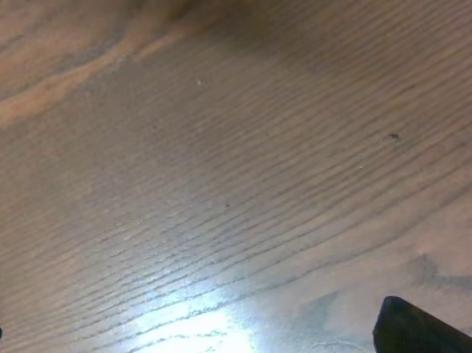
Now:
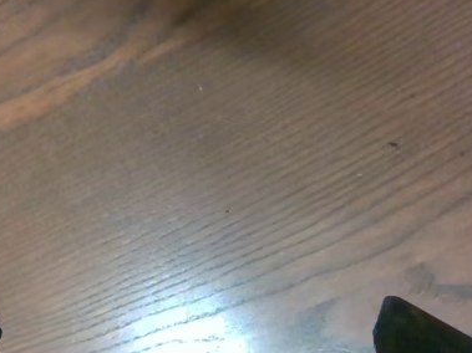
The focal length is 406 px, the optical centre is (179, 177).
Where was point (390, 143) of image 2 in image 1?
[391, 135]
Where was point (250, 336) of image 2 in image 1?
[253, 330]
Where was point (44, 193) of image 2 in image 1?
[44, 190]
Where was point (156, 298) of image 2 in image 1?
[157, 294]
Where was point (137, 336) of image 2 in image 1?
[139, 332]
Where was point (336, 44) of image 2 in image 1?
[335, 35]
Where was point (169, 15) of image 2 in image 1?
[167, 9]
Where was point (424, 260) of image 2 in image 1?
[426, 252]
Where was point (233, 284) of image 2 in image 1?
[235, 278]
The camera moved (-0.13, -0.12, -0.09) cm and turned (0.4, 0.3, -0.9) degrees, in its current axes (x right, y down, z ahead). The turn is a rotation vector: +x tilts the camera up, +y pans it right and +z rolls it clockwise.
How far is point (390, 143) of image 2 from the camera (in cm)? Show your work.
Match in image 1: (391, 135)
Lens distortion: small
Corrected for the turn = (391, 135) rotated by (-0.4, -0.3, 0.9) degrees = (389, 141)
Shift in y = 141 − 143 = -2 px, too small to triangulate
Depth ≈ 23.6 cm
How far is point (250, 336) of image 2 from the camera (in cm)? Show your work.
Match in image 1: (253, 330)
Lens distortion: small
Corrected for the turn = (253, 330) rotated by (-0.4, -0.3, 0.9) degrees = (249, 334)
Shift in y = 334 − 336 = -2 px, too small to triangulate
Depth ≈ 25.5 cm
